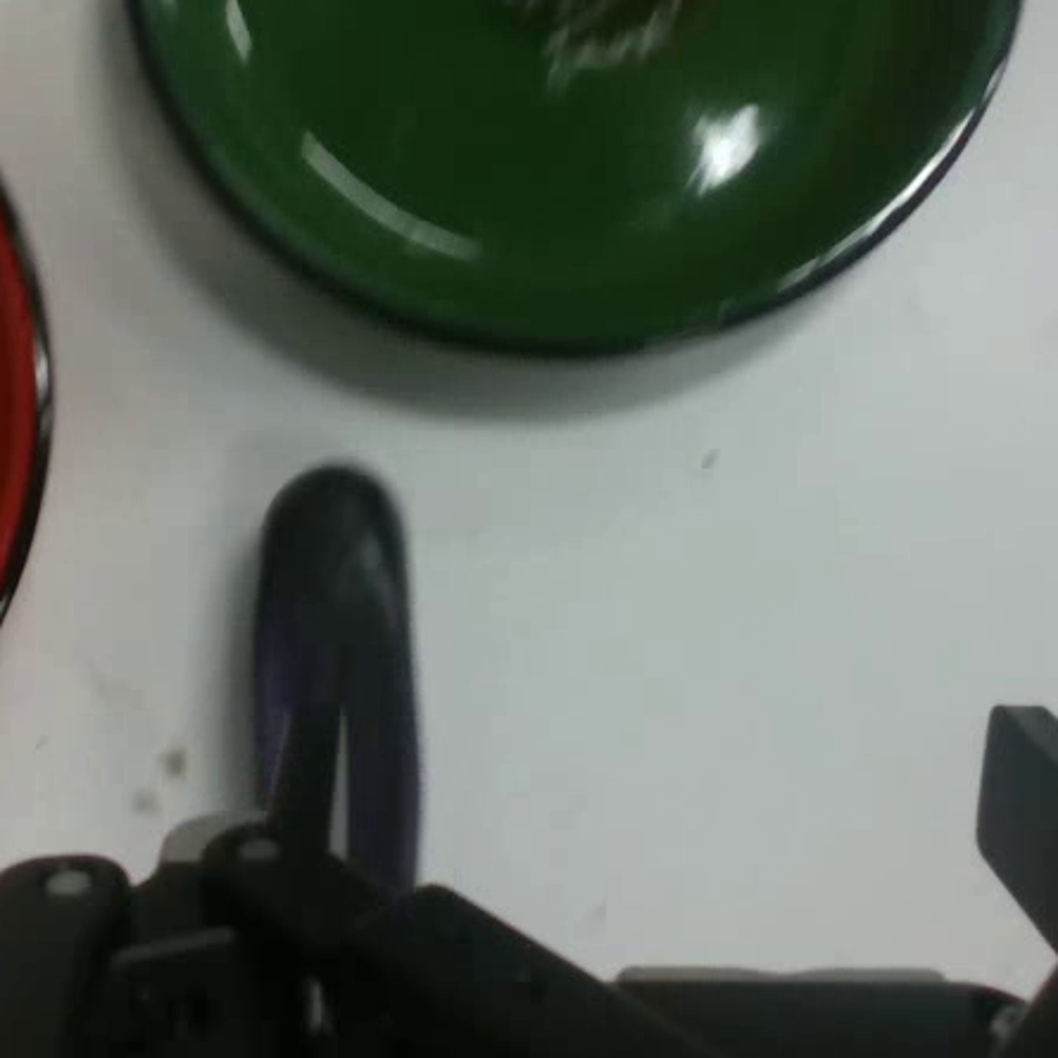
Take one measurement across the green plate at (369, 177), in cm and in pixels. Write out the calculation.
Actual span: about 19.0 cm
Edges: (179, 136), (968, 136)
Span in pixels = 968 - 179 = 789 px
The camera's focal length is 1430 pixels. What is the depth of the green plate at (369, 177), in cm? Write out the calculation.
Distance from the camera = focal length * actual span / span in pixels = 1430 * 19.0 / 789 = 34.4 cm
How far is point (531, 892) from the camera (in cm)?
35.1
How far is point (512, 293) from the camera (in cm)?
35.4
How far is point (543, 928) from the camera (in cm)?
35.1
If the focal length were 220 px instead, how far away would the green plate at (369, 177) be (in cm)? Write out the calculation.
Distance from the camera = focal length * actual span / span in pixels = 220 * 19.0 / 789 = 5.3 cm
